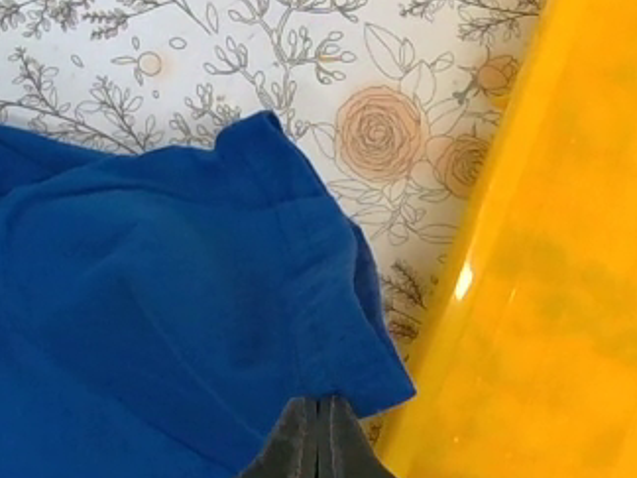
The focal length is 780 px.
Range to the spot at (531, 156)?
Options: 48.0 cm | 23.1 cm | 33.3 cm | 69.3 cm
33.3 cm
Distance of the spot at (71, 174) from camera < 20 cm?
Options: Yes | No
No
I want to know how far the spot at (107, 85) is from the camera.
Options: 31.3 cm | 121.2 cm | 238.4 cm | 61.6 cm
31.3 cm
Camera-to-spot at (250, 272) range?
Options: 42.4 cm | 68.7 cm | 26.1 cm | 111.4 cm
26.1 cm
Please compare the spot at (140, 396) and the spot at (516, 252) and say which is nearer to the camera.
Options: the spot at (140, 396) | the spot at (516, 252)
the spot at (140, 396)
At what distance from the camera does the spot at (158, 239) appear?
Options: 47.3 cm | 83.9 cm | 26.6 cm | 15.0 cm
26.6 cm
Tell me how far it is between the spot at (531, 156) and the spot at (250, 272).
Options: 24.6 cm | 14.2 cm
14.2 cm
